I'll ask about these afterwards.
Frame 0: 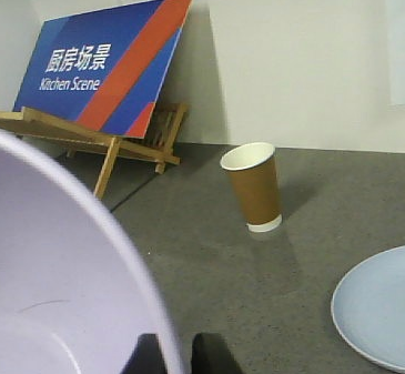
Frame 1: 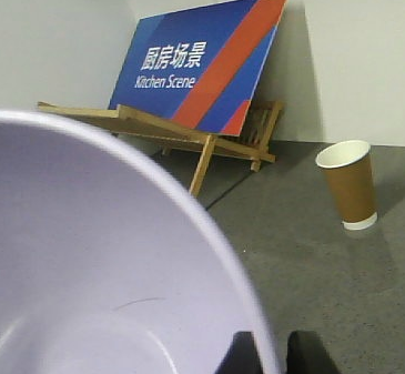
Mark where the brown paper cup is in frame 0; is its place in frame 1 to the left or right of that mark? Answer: Right
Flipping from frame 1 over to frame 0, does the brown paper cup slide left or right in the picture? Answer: Left
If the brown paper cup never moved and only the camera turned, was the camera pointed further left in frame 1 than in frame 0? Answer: Yes
